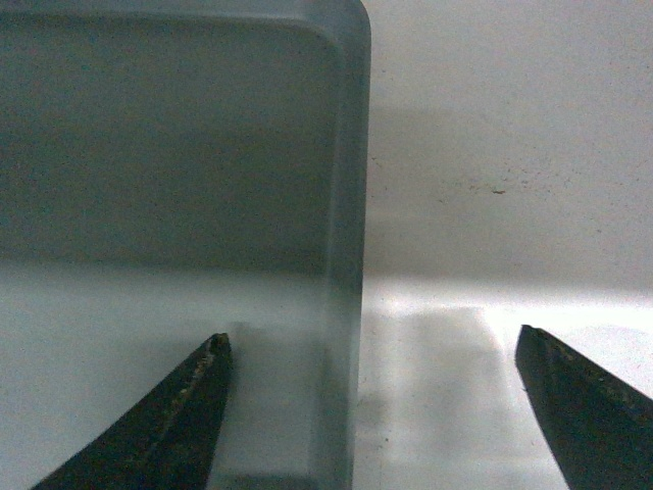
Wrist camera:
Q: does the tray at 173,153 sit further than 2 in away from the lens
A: yes
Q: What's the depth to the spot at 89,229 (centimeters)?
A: It's roughly 12.4 cm from the lens.
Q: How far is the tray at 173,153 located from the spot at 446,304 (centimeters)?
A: 10.1 cm
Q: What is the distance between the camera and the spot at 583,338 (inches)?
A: Around 4.6 in.
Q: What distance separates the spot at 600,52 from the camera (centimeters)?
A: Approximately 16.5 cm.
